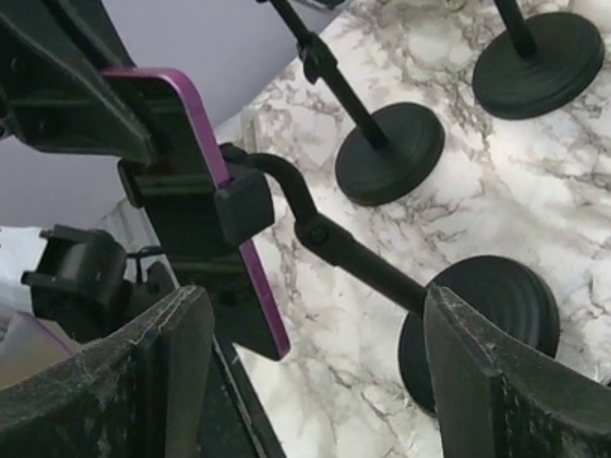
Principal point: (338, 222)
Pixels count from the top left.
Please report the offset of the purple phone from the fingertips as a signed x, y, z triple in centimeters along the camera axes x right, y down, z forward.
(-5.4, -0.2, 11.4)
